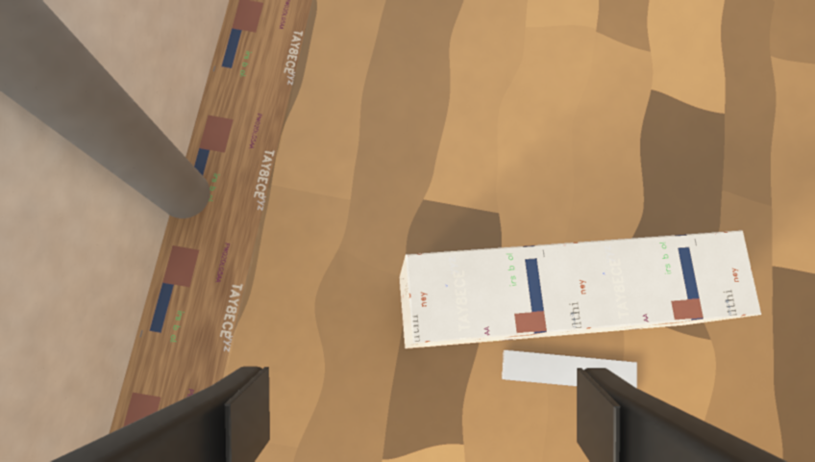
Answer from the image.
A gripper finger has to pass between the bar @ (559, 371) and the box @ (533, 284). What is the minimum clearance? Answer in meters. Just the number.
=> 0.007
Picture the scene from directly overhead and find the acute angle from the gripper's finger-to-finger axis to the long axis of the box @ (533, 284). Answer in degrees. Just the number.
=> 5
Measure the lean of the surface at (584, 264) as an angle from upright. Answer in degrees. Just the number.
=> 90
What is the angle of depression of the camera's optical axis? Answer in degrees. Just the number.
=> 76
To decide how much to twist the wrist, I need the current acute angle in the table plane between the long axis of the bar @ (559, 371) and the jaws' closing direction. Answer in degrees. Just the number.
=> 5
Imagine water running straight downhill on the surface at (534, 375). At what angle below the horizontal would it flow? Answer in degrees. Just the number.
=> 0
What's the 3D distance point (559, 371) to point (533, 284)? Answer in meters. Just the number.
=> 0.099
